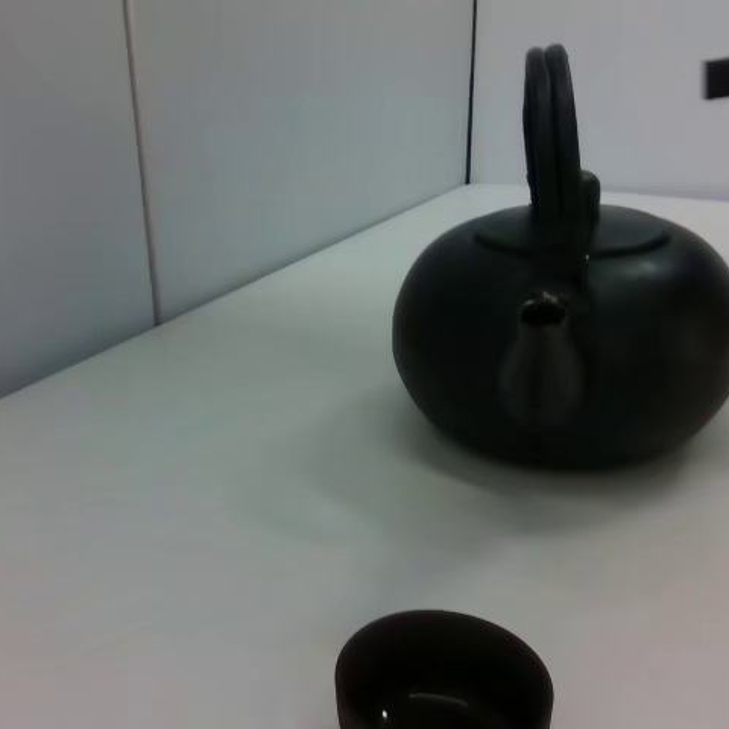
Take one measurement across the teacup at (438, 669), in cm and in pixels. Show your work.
True size ≈ 5.0 cm
Edges: (336, 669), (545, 669)
Size in pixels = 545 - 336 = 209 px
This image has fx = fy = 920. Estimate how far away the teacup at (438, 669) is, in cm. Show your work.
Depth = focal length · true size / size in pixels = 920 · 5.0 / 209 = 22.0 cm
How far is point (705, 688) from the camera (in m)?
0.252
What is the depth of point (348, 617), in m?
0.289
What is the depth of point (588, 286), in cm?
32.1
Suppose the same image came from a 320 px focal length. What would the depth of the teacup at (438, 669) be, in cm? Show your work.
Depth = focal length · true size / size in pixels = 320 · 5.0 / 209 = 7.7 cm
